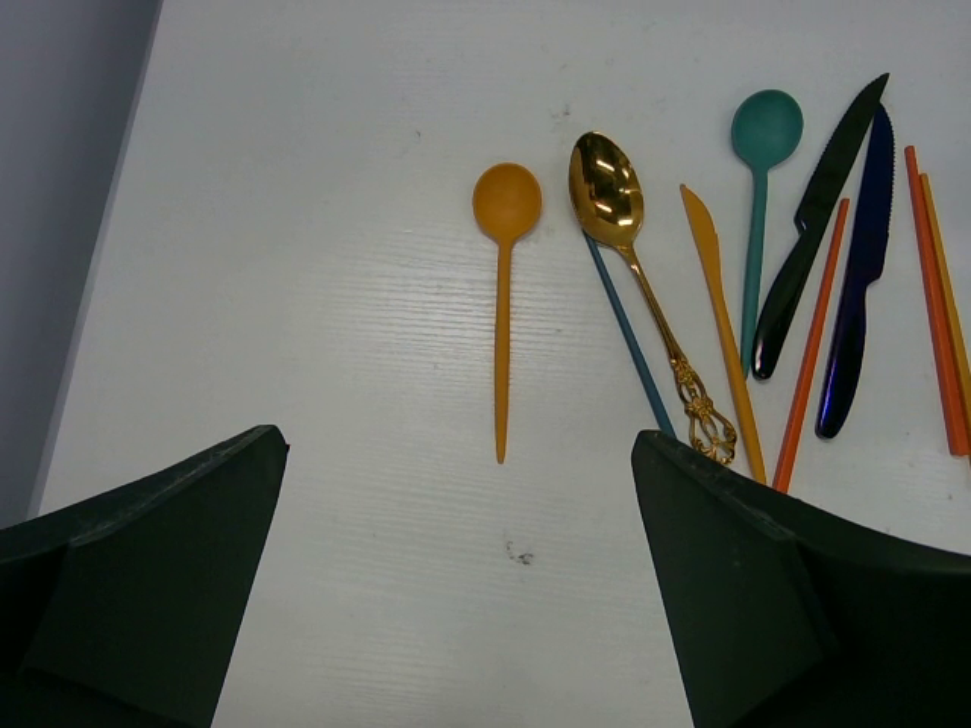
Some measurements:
To extend this photo's scene beyond the teal spoon at pixel column 759, row 167, continuing away from the gripper, should I add canvas on the right or left edge? Format: JSON
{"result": "right"}
Which gripper side, right or left, should face the gold spoon at pixel column 630, row 243 for a sideways push, as the camera sees it? Format: JSON
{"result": "right"}
To crop away whatever lies beyond the teal spoon at pixel column 759, row 167, on the side opposite the orange spoon at pixel column 502, row 288, which edge of the image would you trim, left or right? Format: JSON
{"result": "right"}
